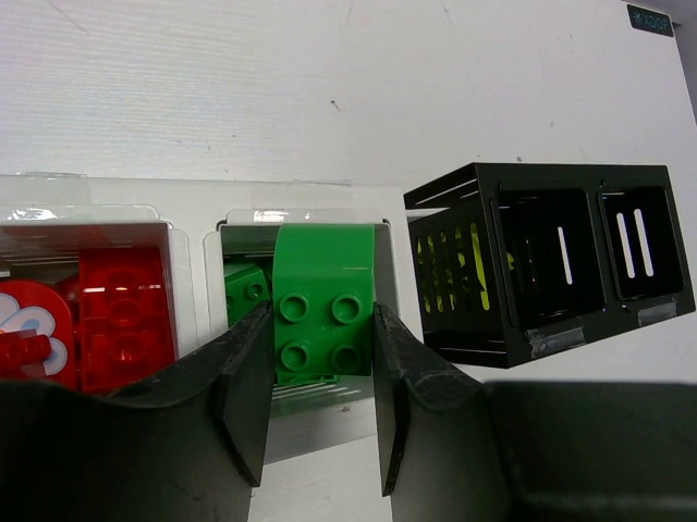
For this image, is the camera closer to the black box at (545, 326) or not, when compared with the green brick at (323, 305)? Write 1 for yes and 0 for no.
0

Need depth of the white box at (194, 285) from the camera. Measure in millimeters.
The depth is 150 mm.

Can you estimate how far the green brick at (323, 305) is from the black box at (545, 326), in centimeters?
Around 14.6 cm.

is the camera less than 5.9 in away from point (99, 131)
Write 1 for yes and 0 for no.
0

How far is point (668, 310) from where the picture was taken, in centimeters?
28.2 cm.

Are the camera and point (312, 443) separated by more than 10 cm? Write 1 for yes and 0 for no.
1

